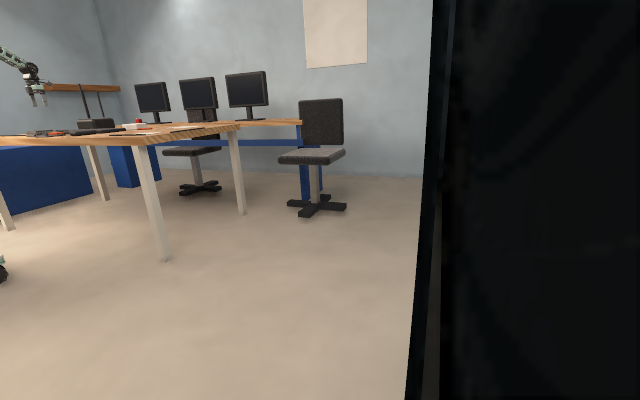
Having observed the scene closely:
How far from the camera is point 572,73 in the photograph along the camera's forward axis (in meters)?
0.123

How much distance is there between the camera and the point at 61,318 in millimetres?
1345

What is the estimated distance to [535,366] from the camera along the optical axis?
140 millimetres

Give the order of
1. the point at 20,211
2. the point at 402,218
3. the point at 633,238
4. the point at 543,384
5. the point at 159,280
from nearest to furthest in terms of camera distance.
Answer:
the point at 633,238
the point at 543,384
the point at 159,280
the point at 402,218
the point at 20,211

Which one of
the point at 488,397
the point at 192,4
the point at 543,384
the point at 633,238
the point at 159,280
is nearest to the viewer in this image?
the point at 633,238

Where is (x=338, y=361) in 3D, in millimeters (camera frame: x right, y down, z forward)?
(65, 570, 1042)

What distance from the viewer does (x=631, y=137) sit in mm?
82

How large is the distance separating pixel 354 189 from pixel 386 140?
75.8 centimetres

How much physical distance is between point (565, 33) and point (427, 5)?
3366 mm

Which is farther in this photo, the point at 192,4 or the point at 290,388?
the point at 192,4

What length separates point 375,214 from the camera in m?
2.360

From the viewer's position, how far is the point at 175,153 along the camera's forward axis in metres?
2.972

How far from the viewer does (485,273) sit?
28.5 cm

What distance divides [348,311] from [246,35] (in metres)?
3.537

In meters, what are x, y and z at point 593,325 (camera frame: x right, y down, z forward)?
(0.087, 0.040, 0.094)

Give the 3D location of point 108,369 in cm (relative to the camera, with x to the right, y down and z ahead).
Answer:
(-76.0, 60.9, 106.2)

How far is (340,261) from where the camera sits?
1694 millimetres

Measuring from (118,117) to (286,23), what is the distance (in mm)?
3218

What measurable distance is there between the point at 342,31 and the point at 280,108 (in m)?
1.131

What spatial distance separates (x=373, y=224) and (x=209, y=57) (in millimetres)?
3232

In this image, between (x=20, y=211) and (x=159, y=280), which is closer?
(x=159, y=280)

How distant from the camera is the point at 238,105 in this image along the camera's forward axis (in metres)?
2.926

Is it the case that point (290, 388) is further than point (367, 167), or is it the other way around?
point (367, 167)
